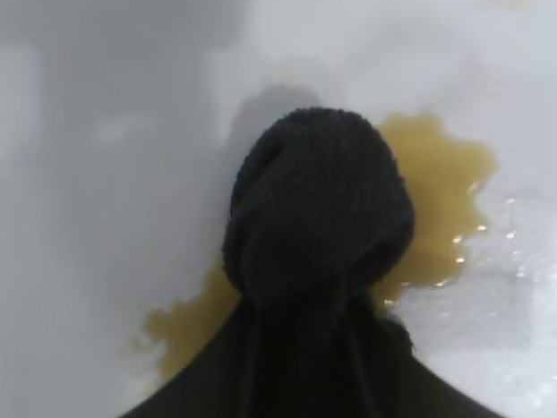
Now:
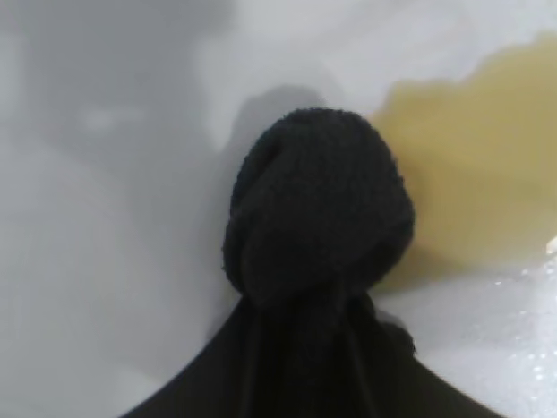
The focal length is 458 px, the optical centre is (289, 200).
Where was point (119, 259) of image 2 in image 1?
[44, 312]
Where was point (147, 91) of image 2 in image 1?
[68, 159]
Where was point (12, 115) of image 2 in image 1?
out of view
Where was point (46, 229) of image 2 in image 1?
out of view
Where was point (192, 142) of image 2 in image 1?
[109, 205]
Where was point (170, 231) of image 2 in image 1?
[90, 287]
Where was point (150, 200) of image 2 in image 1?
[72, 258]
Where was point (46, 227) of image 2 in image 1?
out of view
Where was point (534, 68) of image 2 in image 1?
[407, 140]
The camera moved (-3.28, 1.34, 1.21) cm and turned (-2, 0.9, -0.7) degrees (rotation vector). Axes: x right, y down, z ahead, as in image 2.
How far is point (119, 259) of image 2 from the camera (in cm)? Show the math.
Match in image 1: (44, 312)
Lens distortion: small
Corrected for the turn = (44, 312) rotated by (2, -0.9, 0.7) degrees = (35, 293)
Disparity in x = 35 - 119 = -84 px
Pixels from centre = 35 - 289 = -254 px
Depth = (focal length * move right - pixels from centre * move ahead) / disparity = (458 * (-3.28) - (-254) * 1.21) / (-84) = (-1502.24 - (-307.34)) / (-84) = -1194.9 / (-84) = 14.2 cm
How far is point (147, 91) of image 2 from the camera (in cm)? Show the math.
Match in image 1: (68, 159)
Lens distortion: small
Corrected for the turn = (68, 159) rotated by (2, -0.9, 0.7) degrees = (59, 140)
Disparity in x = 59 - 147 = -88 px
Pixels from centre = 59 - 289 = -230 px
Depth = (focal length * move right - pixels from centre * move ahead) / disparity = (458 * (-3.28) - (-230) * 1.21) / (-88) = (-1502.24 - (-278.3)) / (-88) = -1223.94 / (-88) = 13.9 cm
